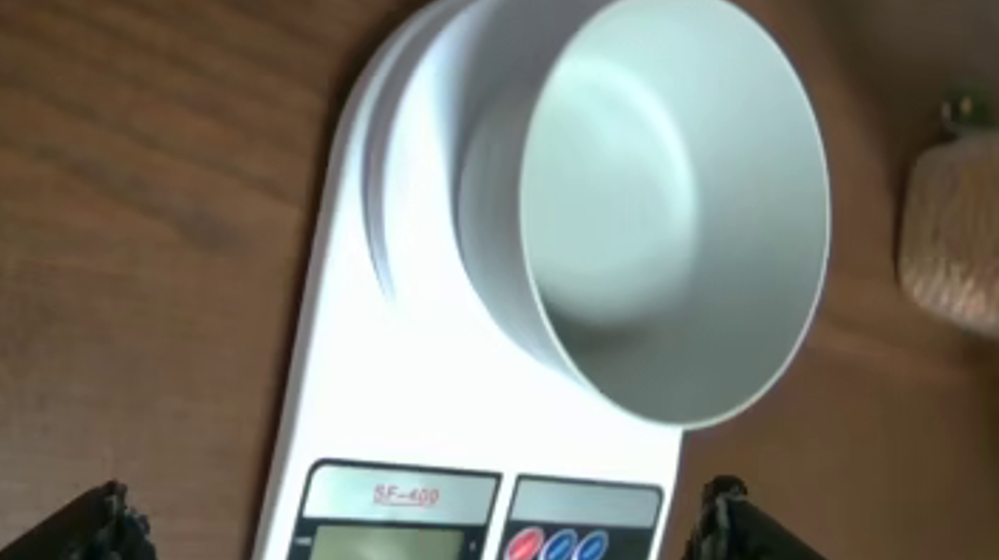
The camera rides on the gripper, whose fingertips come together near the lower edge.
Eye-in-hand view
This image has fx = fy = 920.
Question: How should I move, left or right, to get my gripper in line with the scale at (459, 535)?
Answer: Right, as far as I can tell.

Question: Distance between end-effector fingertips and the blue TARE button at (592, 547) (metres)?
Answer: Something like 0.238m.

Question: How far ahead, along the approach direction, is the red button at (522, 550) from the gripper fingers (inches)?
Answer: About 5.9in.

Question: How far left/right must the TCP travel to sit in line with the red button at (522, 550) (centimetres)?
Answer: 3.1cm to the right or so.

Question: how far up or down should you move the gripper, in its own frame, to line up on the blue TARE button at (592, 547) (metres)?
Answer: It's 0.164m down.

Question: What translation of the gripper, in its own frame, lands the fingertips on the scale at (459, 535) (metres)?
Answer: Move 0.010m to the right, 0.139m down and 0.142m forward.

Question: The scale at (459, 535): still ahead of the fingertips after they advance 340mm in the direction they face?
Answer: No

